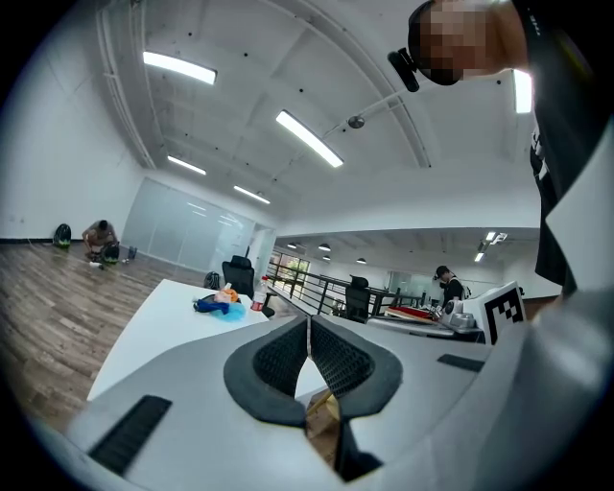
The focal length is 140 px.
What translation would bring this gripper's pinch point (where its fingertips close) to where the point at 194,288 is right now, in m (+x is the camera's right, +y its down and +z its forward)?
(-0.761, 0.234, 0.681)

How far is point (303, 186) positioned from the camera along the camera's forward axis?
4646mm

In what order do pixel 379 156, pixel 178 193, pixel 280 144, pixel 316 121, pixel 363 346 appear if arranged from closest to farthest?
pixel 363 346 → pixel 316 121 → pixel 379 156 → pixel 280 144 → pixel 178 193

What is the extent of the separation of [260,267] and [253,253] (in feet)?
1.99

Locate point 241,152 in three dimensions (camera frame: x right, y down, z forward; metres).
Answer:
(-1.944, -2.676, 3.572)

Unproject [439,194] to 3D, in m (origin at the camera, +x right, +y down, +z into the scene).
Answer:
(2.195, -0.847, 1.846)

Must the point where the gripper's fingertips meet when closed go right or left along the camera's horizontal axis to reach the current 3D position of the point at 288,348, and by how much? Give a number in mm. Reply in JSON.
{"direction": "left", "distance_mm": 20}

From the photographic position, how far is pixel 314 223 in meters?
4.30

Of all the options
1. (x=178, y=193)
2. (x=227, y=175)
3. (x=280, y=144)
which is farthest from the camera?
(x=227, y=175)

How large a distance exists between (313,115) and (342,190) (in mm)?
2009

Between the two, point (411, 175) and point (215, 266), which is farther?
point (215, 266)

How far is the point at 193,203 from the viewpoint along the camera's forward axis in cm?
412.8

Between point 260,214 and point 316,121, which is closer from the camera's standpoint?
point 316,121

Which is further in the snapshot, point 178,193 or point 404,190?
point 178,193

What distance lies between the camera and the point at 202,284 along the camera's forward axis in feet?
10.90

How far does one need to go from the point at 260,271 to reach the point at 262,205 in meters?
2.70

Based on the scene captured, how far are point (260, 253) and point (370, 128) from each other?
5424 mm

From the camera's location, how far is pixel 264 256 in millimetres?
5693

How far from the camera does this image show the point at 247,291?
6.329 ft

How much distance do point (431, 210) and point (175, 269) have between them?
20.635 feet

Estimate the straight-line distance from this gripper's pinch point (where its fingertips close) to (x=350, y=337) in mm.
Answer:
42

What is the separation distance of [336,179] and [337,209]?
0.95m

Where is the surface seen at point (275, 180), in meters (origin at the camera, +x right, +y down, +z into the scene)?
(-1.123, -2.228, 4.714)

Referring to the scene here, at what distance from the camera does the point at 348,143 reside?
2555 mm

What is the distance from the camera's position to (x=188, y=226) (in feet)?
13.14

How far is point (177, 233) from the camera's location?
148.85 inches

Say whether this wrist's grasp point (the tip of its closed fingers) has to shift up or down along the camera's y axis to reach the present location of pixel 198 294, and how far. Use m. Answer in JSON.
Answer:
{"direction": "down", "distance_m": 0.247}
